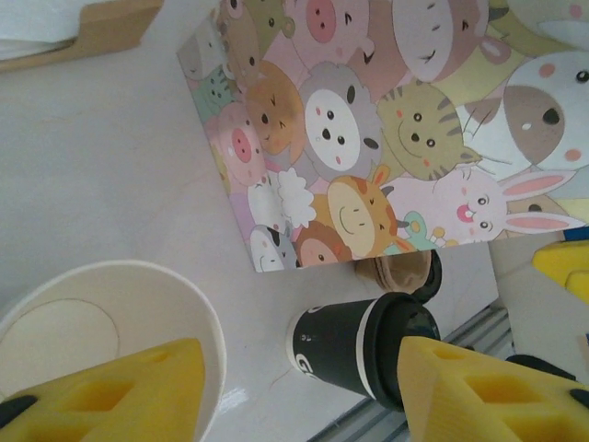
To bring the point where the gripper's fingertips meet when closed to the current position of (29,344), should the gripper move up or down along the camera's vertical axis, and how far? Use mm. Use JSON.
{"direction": "down", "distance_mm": 34}

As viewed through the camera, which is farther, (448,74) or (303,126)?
(303,126)

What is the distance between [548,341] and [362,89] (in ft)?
2.461

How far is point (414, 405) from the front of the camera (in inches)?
3.27

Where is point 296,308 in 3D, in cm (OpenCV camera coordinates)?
(0.2, 8.8, 35.8)

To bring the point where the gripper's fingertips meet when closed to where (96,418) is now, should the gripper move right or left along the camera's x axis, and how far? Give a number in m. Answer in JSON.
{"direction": "left", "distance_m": 0.034}

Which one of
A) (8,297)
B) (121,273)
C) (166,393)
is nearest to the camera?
(166,393)

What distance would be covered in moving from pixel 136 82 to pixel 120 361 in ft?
0.870

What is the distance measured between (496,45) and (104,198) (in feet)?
0.819

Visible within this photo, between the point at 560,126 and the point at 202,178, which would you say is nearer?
the point at 560,126

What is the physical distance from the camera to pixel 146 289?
0.170 metres

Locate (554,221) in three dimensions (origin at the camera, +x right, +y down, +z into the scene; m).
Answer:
(0.118, 0.000, 0.162)

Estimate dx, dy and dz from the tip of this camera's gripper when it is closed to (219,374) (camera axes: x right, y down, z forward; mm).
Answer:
(-34, 32, 64)

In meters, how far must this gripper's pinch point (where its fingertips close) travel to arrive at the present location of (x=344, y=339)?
0.197

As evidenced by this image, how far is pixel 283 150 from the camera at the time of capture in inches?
10.12

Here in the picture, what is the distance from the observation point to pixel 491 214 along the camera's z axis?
17.9 centimetres

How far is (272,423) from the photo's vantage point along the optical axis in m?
0.317

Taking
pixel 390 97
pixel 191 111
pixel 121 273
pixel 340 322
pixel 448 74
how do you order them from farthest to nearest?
pixel 191 111 → pixel 340 322 → pixel 390 97 → pixel 448 74 → pixel 121 273

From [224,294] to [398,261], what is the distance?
0.719ft

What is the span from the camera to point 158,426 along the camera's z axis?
0.219 ft

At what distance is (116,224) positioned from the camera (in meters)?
0.257

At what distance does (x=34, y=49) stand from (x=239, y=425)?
0.307 meters

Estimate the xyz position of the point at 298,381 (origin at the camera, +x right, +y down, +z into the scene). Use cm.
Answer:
(0.3, 15.4, 34.5)

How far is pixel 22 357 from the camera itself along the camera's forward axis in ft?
0.643

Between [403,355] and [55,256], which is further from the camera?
[55,256]

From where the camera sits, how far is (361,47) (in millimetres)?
190

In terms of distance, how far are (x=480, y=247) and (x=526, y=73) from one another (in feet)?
2.060
